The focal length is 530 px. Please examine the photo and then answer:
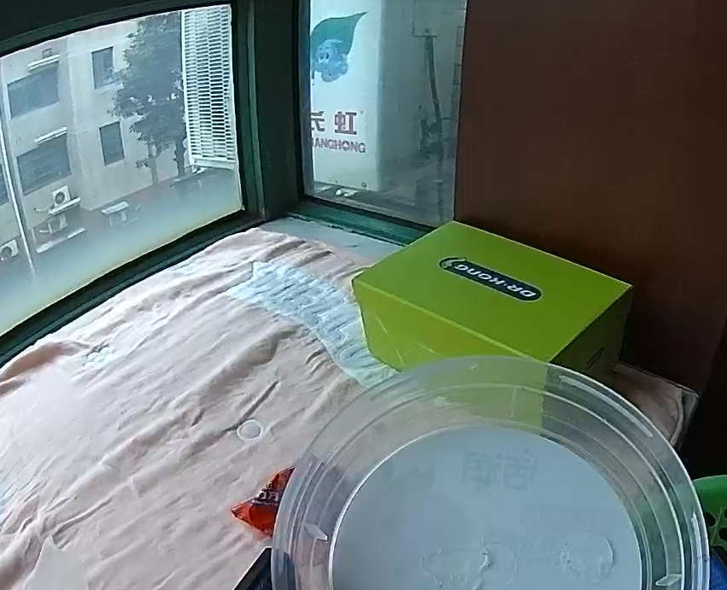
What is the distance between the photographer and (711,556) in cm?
8.1

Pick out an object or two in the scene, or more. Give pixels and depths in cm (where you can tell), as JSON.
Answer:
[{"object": "clear plastic bowl", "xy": [489, 566]}, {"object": "bed", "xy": [108, 445], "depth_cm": 44.3}]

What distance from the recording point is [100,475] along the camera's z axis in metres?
0.409

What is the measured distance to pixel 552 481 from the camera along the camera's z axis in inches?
4.27

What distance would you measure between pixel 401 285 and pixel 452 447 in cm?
33.9

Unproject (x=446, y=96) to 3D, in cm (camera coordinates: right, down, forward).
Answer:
(16.0, -44.7, 111.1)

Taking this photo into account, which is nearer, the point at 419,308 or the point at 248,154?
the point at 419,308

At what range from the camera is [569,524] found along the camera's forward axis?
102mm

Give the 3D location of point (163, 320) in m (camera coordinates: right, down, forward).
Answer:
(-0.256, 0.021, 0.638)

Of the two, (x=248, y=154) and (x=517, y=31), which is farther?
(x=248, y=154)

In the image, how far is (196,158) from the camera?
0.839 meters

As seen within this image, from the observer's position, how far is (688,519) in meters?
0.092

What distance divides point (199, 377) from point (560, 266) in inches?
14.38

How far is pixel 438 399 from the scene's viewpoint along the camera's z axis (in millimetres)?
125

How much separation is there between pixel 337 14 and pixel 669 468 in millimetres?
1100

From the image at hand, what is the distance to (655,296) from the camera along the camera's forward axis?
16.62 inches

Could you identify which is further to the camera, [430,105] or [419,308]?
[430,105]

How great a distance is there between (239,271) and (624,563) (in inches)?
27.19
